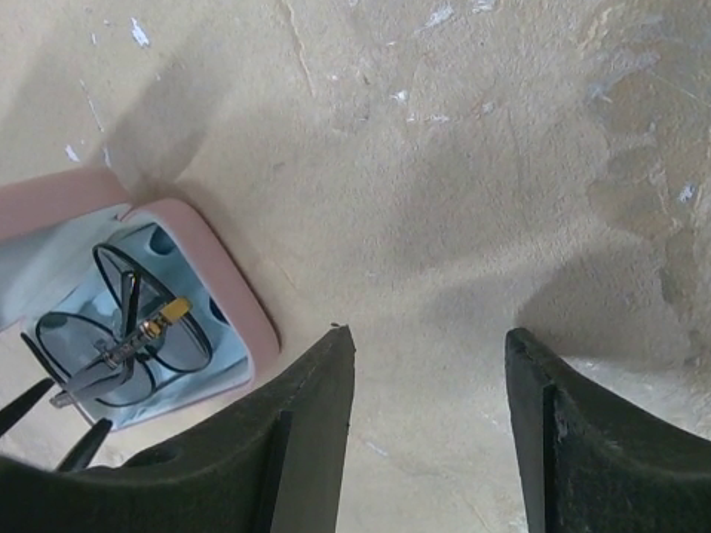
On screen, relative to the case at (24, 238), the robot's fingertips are lower.
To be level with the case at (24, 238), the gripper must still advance 2.6 cm.
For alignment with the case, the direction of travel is left.
